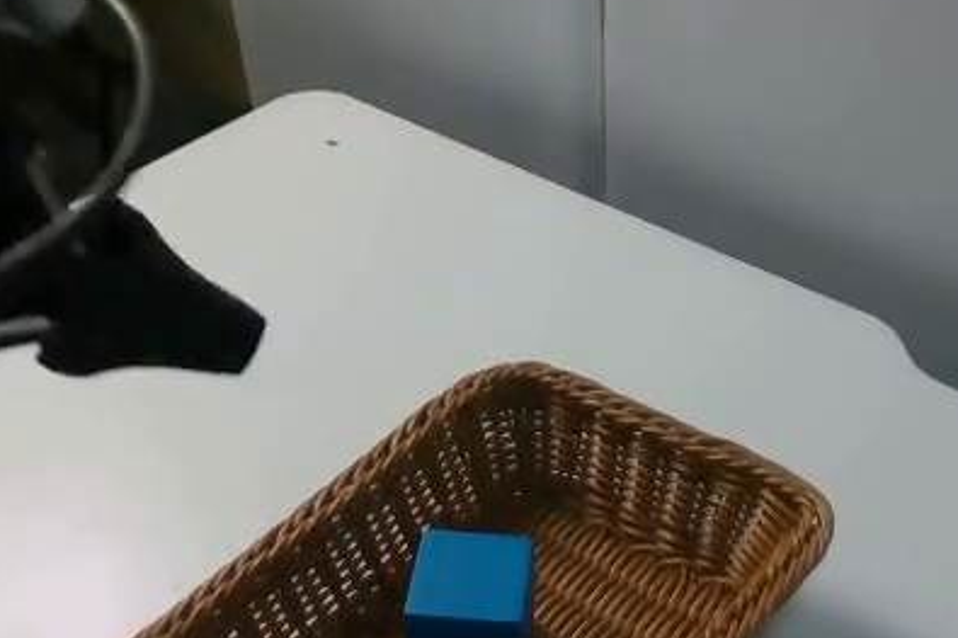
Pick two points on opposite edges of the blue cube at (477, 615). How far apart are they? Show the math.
Real span ≈ 5.1 cm
Edge pixels: (405, 612), (529, 618)
Apparent span = √((529 − 405)² + (618 − 612)²) = 124 px
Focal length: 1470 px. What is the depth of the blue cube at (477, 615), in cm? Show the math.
Depth = focal length × real span ÷ apparent span = 1470 × 5.1 ÷ 124 = 60.5 cm
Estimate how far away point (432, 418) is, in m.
0.695
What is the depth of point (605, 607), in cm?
67.6
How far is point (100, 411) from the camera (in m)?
0.826
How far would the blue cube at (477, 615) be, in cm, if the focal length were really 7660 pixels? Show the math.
Depth = focal length × real span ÷ apparent span = 7660 × 5.1 ÷ 124 = 315.0 cm
